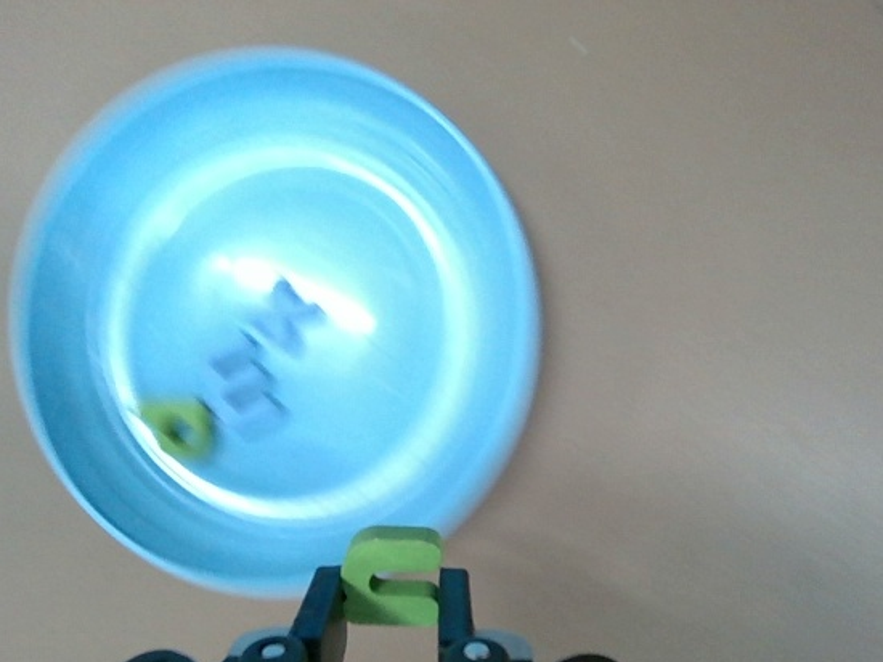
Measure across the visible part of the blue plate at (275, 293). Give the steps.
Physical span ≈ 19.7 cm
Opposite edges: (28, 410), (516, 220)
Span in the image = sqrt((516 - 28)^2 + (410 - 220)^2) = 524 px
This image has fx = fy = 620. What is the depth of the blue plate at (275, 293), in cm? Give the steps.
Depth = focal length * physical span / span in the image = 620 * 19.7 / 524 = 23.3 cm
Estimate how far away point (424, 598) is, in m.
0.149
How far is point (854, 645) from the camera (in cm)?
23.0
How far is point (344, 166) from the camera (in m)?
0.242
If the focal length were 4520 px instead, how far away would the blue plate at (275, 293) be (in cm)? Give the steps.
Depth = focal length * physical span / span in the image = 4520 * 19.7 / 524 = 169.9 cm
